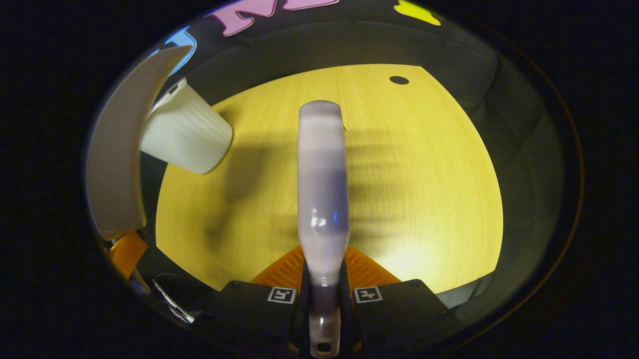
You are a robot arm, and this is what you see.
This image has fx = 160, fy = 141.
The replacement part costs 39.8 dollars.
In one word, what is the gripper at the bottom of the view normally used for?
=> Grasping
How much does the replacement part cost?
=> 39.8 dollars
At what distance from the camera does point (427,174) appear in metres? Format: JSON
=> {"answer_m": 0.189}
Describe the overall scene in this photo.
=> A wide fisheye view looks down on a yellow, wood-look table with a dark surround. A pale, elongated object with a narrow end is in the middle, between the gripper's orange fingers. A white, cup-like object lies at the left, and parts of colourful letter shapes show along the top.
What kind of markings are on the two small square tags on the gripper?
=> Black-and-white marker patterns
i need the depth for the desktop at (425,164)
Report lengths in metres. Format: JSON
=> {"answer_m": 0.194}
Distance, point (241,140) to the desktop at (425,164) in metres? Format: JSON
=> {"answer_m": 0.341}
